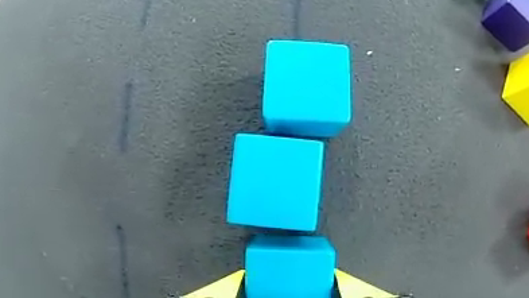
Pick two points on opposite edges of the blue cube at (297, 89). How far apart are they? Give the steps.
Physical size ~ 2.9 cm
Opposite edges: (264, 89), (350, 89)
Apparent size = 350 - 264 = 86 px
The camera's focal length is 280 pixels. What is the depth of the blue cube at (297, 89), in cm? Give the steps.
Depth = focal length * physical size / apparent size = 280 * 2.9 / 86 = 9.4 cm
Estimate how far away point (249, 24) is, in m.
0.124
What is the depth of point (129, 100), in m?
0.121
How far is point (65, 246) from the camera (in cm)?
11.5
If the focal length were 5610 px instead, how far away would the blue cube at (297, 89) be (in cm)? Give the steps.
Depth = focal length * physical size / apparent size = 5610 * 2.9 / 86 = 189.2 cm
